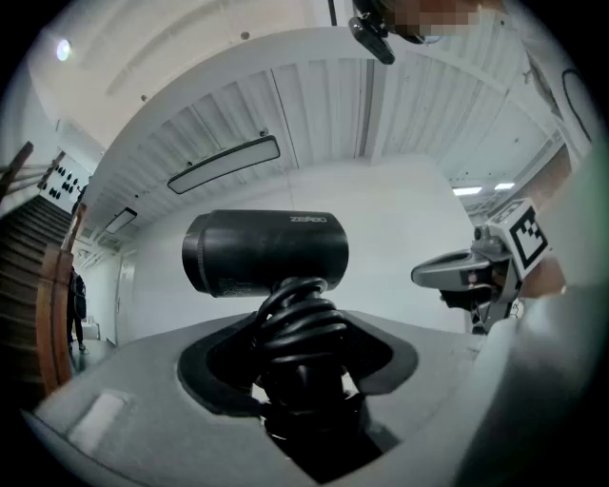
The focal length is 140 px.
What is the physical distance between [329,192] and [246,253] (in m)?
1.538

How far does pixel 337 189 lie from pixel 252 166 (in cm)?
105.9

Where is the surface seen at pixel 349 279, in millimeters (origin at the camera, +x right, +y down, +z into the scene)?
(385, 320, 1154)

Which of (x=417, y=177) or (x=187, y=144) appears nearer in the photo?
(x=187, y=144)

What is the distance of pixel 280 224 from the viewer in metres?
0.112

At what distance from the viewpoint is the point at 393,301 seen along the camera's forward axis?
3.357 ft

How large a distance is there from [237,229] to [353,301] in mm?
1191

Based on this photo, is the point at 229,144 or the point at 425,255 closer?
the point at 425,255

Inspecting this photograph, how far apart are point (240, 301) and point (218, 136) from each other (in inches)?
65.53

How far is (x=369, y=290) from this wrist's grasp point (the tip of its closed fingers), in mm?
1172

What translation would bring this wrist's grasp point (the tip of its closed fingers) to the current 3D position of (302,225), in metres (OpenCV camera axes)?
(-0.009, -0.066, 0.004)

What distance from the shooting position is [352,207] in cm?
139.2

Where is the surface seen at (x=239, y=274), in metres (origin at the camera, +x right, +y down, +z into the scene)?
(-0.049, 0.025, 0.103)

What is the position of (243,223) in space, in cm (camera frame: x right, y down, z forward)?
(-4.9, -1.5, 11.0)

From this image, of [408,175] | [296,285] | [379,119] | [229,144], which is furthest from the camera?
[408,175]

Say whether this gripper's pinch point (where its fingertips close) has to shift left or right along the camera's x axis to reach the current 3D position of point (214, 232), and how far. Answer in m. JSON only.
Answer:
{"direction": "left", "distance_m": 0.079}

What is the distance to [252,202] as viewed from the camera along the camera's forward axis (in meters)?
1.660

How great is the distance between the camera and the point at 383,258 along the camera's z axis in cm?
116.3

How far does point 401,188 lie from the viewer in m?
1.380

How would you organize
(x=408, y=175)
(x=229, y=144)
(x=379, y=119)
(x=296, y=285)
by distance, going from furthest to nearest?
(x=408, y=175) > (x=229, y=144) > (x=379, y=119) > (x=296, y=285)

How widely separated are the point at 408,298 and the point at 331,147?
5.746ft

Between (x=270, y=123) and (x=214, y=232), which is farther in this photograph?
(x=270, y=123)

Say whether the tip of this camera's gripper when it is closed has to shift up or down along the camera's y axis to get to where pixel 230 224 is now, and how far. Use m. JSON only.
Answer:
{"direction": "up", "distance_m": 0.067}

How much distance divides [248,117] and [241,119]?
7.5 cm

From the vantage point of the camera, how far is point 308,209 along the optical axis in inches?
57.84

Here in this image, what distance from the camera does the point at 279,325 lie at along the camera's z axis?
9.2 cm

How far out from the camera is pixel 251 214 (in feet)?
0.383
